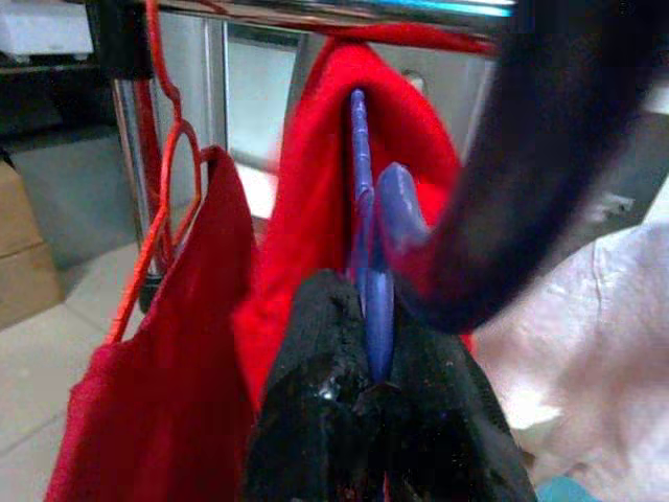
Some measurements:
Point 427,423 is how far from the camera, in centimeters?
6.0
point 347,403 vs point 38,41, which is further away
point 38,41
Tell me the distance between the camera and point 338,121. I need it in centimeters.
12.9
